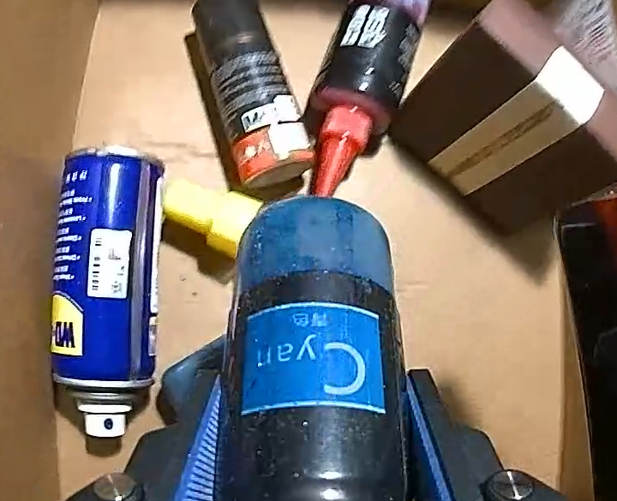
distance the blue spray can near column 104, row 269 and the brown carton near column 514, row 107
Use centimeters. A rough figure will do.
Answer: 17
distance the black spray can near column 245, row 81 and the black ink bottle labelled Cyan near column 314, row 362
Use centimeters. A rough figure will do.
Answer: 16
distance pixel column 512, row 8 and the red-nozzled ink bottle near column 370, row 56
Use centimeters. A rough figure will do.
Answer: 7
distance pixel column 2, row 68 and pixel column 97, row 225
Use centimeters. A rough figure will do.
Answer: 7
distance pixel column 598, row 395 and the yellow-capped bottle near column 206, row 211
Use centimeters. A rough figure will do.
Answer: 16
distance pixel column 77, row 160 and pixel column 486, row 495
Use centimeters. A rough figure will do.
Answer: 18
